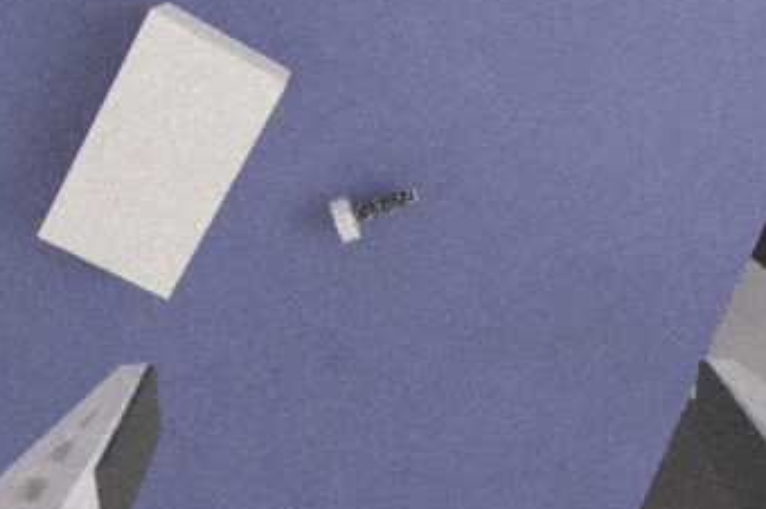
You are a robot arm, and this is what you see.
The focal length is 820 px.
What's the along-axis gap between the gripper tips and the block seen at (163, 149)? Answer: Around 0.191 meters forward.
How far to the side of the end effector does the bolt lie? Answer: My estimate is 0.014 meters left.
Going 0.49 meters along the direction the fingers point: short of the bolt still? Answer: no
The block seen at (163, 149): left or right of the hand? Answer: Left for the block seen at (163, 149).
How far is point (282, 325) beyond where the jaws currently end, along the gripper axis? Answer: Around 0.225 meters forward.
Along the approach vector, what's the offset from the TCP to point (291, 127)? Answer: 0.227 meters forward.
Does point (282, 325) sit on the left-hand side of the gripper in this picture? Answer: yes
